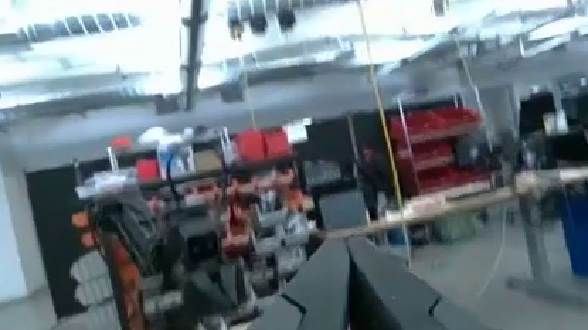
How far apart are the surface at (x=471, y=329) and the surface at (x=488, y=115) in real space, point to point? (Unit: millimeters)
5240 millimeters.
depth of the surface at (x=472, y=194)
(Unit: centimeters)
272.2 centimeters.
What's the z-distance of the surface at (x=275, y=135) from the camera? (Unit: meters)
2.573 meters.
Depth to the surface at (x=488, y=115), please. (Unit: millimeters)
4856 millimeters.
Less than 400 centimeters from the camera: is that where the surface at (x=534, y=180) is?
Yes.
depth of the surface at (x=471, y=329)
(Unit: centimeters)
6.2 centimeters.
